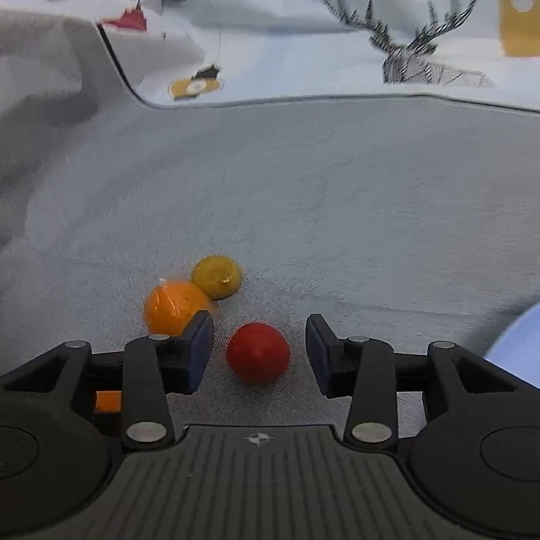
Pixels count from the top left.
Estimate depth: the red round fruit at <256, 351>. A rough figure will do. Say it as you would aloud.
one hundred eighty-three millimetres
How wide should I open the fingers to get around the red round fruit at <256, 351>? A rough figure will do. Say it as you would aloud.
thirty-one millimetres
